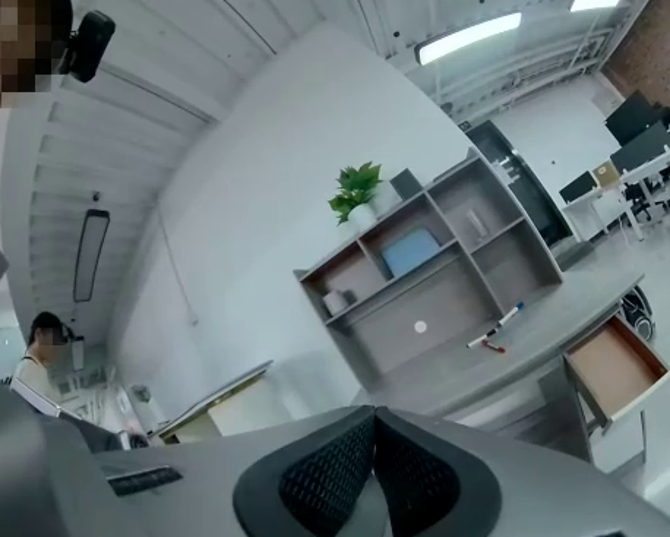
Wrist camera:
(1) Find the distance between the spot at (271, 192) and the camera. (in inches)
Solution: 47.6 inches
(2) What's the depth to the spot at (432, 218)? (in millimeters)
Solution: 846 millimeters
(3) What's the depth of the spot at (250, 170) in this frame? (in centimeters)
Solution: 129.0 centimeters
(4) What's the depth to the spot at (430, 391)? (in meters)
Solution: 0.503 meters
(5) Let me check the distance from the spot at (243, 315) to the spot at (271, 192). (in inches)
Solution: 28.2 inches
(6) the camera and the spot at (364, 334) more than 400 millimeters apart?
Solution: yes
